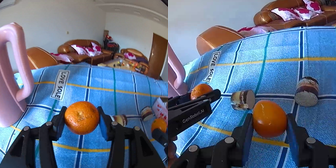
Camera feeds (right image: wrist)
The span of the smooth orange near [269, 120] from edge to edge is 0.03 metres.
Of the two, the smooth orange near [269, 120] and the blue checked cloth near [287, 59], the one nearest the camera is the smooth orange.
